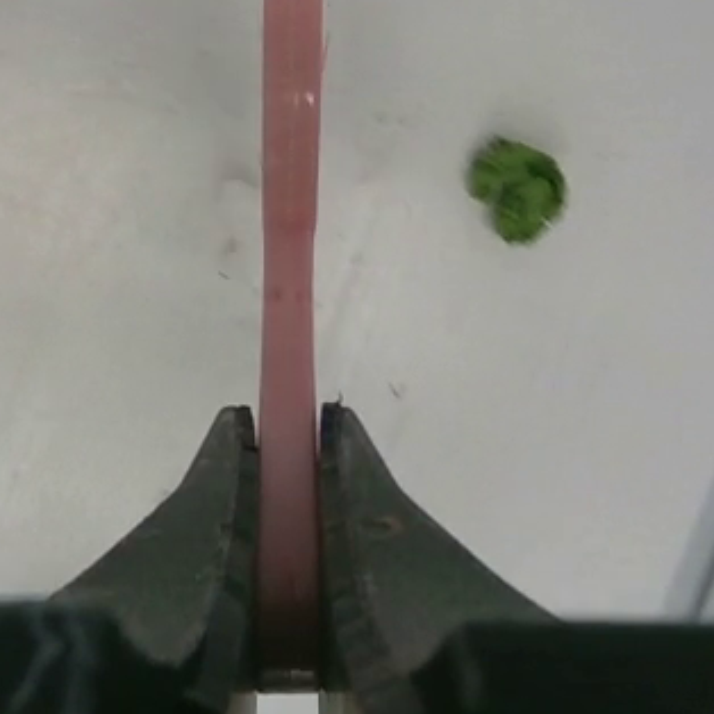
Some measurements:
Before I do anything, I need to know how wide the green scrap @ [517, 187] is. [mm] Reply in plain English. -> The green scrap @ [517, 187] measures 40 millimetres across.
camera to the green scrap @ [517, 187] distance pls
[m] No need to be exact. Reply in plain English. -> Measured from the camera, the green scrap @ [517, 187] is 0.37 metres away.
